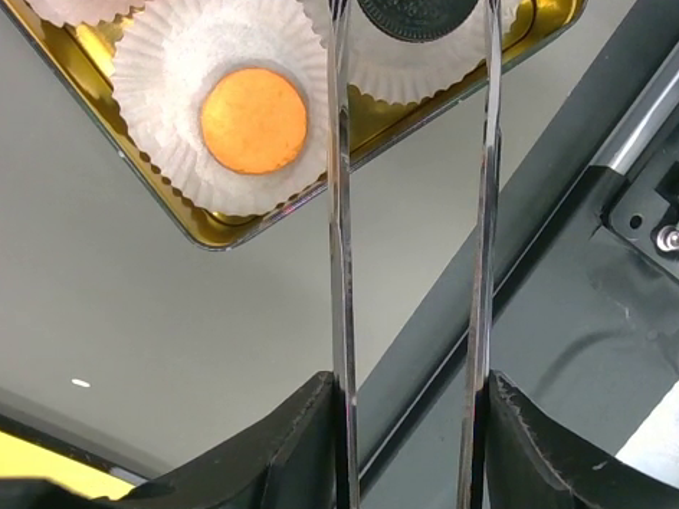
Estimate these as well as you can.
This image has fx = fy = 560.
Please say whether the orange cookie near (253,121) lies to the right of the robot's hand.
no
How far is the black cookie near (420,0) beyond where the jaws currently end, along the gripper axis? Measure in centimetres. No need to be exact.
7 centimetres
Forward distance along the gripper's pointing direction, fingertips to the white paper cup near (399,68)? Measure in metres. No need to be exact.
0.14 metres
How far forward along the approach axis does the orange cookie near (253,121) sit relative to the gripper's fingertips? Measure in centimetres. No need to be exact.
13 centimetres
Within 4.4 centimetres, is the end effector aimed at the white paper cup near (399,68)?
yes
